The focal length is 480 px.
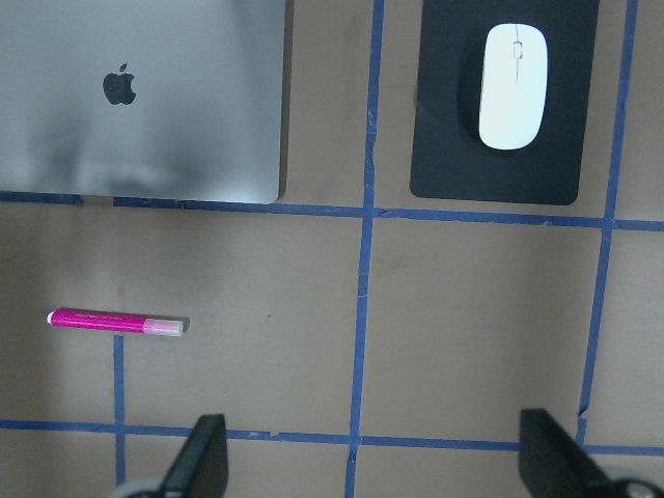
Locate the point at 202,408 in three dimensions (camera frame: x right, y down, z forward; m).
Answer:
(-0.137, 0.167, 0.505)

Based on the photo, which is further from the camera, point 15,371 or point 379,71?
point 15,371

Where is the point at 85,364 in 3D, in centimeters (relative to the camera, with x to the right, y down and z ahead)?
(-25.7, 12.0, 49.9)

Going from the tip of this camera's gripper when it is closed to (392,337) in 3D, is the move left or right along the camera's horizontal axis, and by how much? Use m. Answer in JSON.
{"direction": "right", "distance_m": 0.048}

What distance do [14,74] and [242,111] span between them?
8.56 inches

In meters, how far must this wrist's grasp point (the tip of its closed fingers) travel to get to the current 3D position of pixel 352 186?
0.335

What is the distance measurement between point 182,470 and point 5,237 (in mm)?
473

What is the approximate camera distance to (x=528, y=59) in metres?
0.436

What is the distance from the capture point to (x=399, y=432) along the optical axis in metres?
0.508

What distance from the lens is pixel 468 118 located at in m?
0.464

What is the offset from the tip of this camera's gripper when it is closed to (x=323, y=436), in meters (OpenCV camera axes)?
(-0.023, 0.140, 0.349)

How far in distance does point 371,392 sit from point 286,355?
0.097 meters

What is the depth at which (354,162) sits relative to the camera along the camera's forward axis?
470 mm

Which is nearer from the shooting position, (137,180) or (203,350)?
(137,180)

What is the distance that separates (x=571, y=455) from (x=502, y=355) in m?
0.403

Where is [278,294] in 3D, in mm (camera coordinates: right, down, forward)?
(-56, 46, 488)

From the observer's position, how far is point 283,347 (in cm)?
49.6

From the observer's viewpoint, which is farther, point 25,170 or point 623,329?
point 623,329

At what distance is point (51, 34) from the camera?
446mm

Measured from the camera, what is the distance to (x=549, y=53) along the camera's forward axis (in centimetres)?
45.6

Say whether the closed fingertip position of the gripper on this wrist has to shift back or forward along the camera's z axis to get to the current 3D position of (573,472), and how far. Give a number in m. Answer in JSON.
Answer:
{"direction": "back", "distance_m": 0.048}

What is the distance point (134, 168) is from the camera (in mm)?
463

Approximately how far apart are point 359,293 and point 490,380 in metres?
0.165

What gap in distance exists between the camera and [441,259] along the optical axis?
0.483 meters

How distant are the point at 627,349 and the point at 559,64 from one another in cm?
29.5
